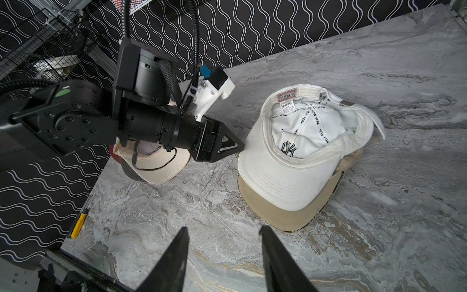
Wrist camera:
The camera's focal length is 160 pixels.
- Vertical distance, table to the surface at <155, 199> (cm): 0.0
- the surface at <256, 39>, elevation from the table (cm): 6.0
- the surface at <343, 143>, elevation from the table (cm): 9.3
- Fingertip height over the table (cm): 26.5
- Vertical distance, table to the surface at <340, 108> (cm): 8.7
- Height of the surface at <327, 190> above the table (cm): 5.4
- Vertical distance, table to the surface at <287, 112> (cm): 8.8
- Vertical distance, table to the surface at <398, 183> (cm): 0.0
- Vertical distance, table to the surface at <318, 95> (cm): 9.2
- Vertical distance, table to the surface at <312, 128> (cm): 8.8
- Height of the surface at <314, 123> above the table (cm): 9.0
